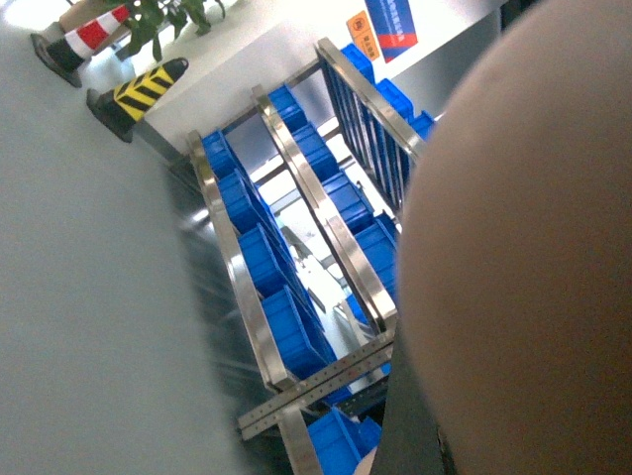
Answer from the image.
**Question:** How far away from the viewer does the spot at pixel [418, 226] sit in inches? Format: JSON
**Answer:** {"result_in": 2.6}

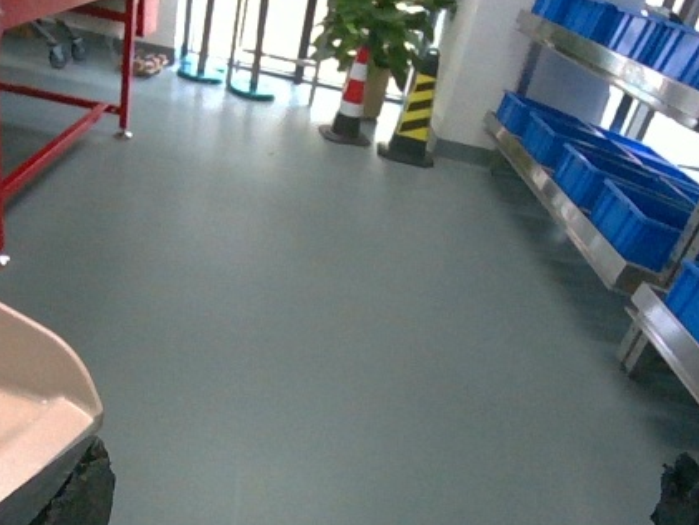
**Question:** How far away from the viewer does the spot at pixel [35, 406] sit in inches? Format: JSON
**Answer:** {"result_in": 10.7}

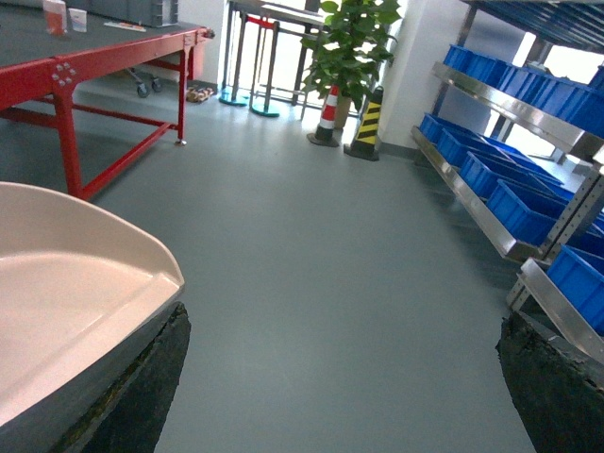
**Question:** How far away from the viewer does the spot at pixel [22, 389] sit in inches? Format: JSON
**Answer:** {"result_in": 7.6}

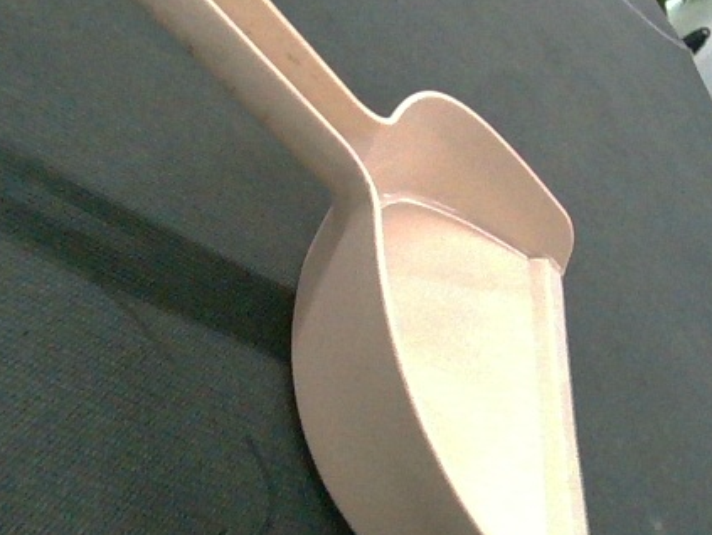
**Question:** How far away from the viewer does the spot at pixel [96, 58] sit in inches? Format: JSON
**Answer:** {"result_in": 10.5}

